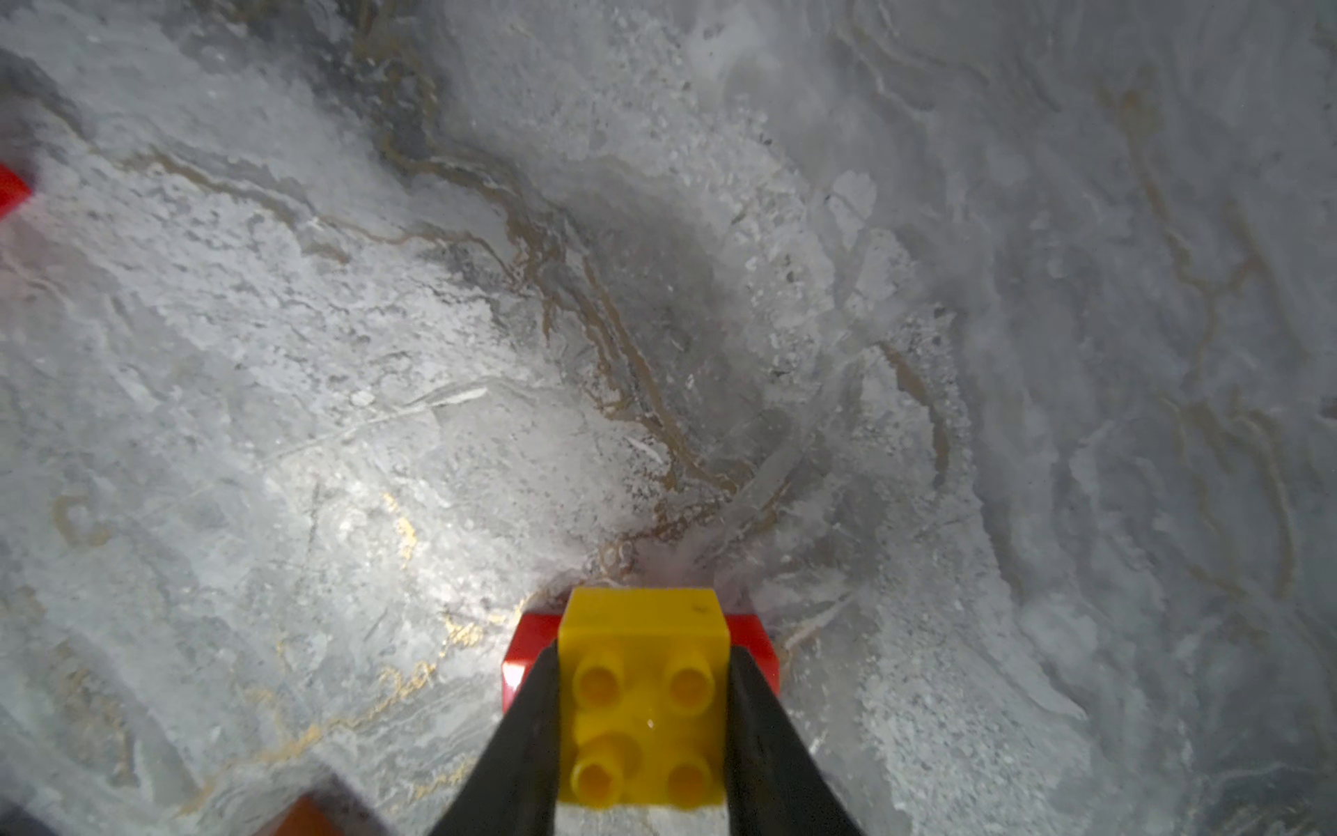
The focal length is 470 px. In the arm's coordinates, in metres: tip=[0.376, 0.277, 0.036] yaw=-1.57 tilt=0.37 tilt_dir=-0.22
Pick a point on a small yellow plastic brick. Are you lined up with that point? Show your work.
Small yellow plastic brick: pixel (643, 642)
Where the gripper would land: (651, 675)
Offset right in the image ≈ -0.002 m
Offset up in the image ≈ 0.013 m
Image right, in the arm's axes = (cos(yaw), sin(yaw)) = (cos(-1.57), sin(-1.57)) = (0.001, -1.000)
Image up, in the arm's axes = (-sin(yaw), cos(yaw)) = (1.000, 0.001)
Move = offset right × image right + offset up × image up = -0.002 × (0.001, -1.000) + 0.013 × (1.000, 0.001) = (0.013, 0.002) m
Goal = tip + move = (0.376, 0.277) + (0.013, 0.002) = (0.389, 0.279) m
Length of the move = √(0.013² + 0.002²) = 0.013 m
Lined up (within 0.02 m)? 0.013 < 0.02, so yes
